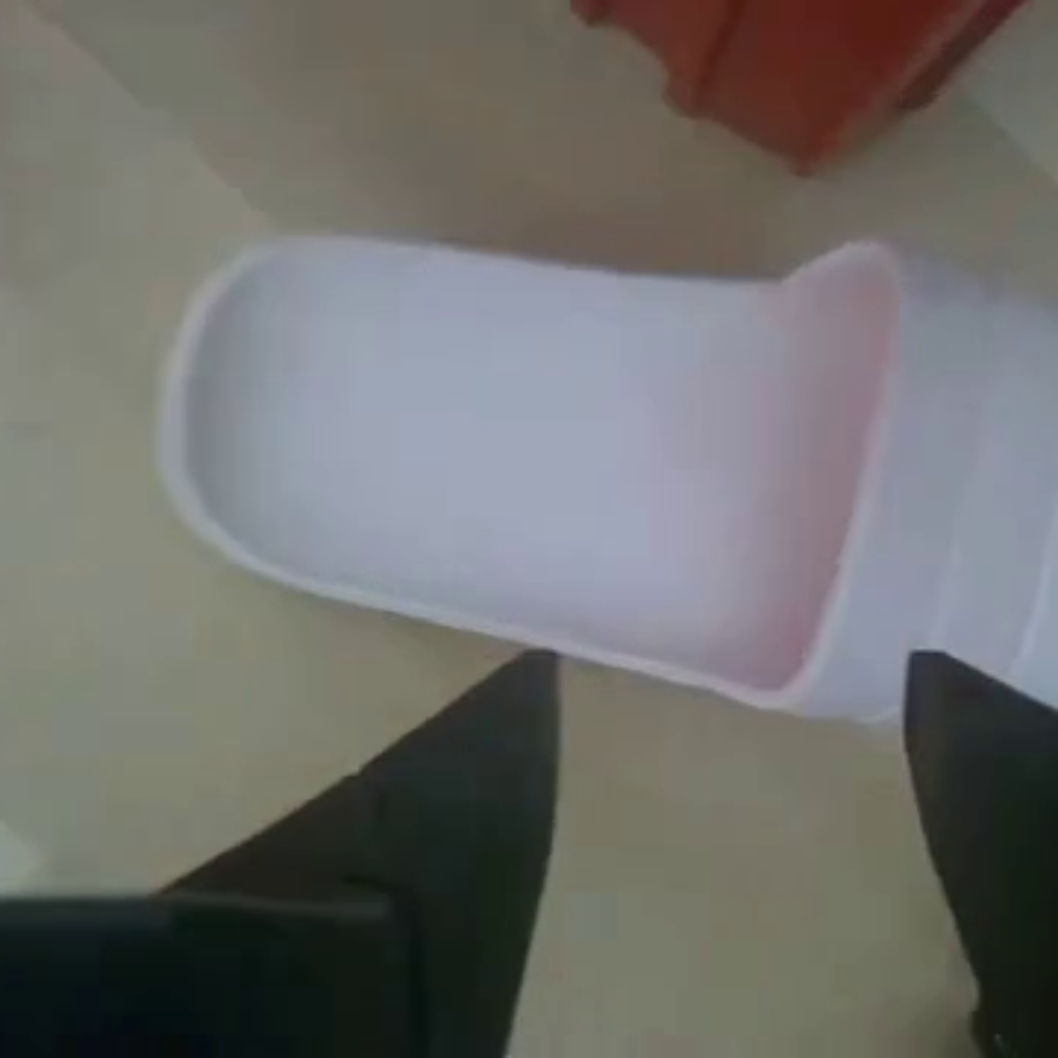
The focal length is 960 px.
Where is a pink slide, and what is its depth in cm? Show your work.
Pixel: (724, 483)
Edge pixels: (674, 679), (776, 281)
Apparent span = √((776 − 674)² + (679 − 281)²) = 411 px
True span ≈ 9.5 cm
Distance = focal length × true span ÷ apparent span = 960 × 9.5 ÷ 411 = 22.2 cm
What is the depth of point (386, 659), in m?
0.229
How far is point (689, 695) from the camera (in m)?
0.238
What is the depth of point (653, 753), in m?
0.237
